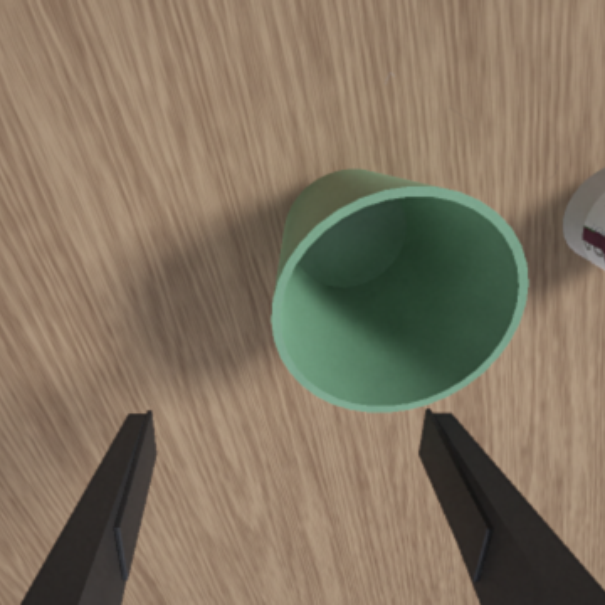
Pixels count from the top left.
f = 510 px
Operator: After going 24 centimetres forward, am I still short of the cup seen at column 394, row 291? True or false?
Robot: False
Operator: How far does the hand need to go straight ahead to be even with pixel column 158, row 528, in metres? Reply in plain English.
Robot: The along-axis distance from the fingertips to pixel column 158, row 528 works out to 0.122 metres.
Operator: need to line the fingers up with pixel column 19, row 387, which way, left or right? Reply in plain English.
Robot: In this image, pixel column 19, row 387 sits on the gripper's left.
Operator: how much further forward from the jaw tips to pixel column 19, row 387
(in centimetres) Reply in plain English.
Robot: Measured along the approach axis, the fingertips are short of pixel column 19, row 387 by 11.5 centimetres.
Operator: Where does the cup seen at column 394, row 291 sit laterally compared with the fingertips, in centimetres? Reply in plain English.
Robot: The sideways correction needed to align the end effector with the cup seen at column 394, row 291 is 5.6 centimetres to the right.
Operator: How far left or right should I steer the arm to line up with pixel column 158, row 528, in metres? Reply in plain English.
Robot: Measured left/right from the fingertips, pixel column 158, row 528 sits 0.067 metres to the left.
